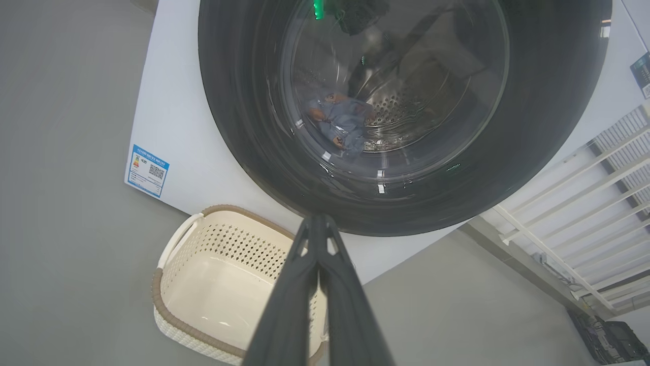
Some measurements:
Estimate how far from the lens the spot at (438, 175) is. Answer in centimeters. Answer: 37.2 cm
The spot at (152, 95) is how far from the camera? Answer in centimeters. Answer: 36.4 cm
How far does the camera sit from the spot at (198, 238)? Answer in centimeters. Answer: 43.5 cm
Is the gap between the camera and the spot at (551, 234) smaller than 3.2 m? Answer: Yes
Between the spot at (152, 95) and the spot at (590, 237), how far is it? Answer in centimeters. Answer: 210.6 cm
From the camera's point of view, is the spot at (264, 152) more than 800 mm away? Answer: No
